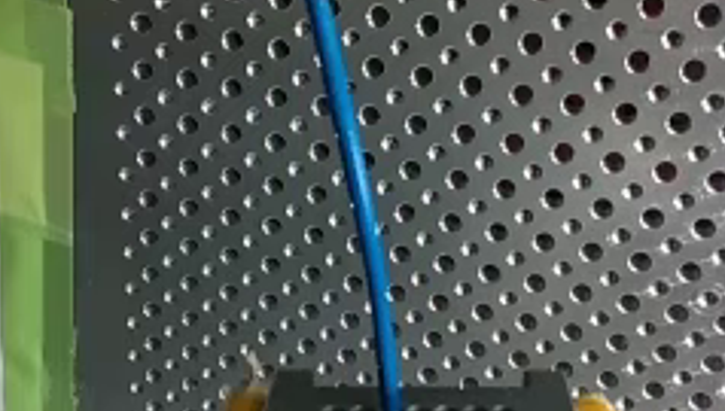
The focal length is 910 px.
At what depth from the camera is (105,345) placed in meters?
0.47

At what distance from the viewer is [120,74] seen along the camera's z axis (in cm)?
40.7

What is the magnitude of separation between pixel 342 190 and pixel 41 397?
22.6 cm

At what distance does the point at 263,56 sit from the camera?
38.5 centimetres

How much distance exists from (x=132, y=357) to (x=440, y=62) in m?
0.23

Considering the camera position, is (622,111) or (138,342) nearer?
(622,111)

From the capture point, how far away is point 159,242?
437 mm

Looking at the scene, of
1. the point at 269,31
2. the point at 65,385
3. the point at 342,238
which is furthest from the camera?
the point at 65,385

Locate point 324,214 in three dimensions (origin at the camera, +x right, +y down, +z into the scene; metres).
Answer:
(-0.017, 0.004, 0.406)

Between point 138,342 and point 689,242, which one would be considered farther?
point 138,342

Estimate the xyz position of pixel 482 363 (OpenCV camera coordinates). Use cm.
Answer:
(5.5, 7.3, 41.4)

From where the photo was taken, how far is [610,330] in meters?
0.39

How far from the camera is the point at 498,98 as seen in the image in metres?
0.36

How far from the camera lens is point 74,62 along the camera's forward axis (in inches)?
16.20

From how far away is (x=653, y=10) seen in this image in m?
0.34

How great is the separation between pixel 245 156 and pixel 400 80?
80mm

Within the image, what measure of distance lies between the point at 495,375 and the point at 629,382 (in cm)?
6.1

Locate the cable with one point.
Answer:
(360, 205)
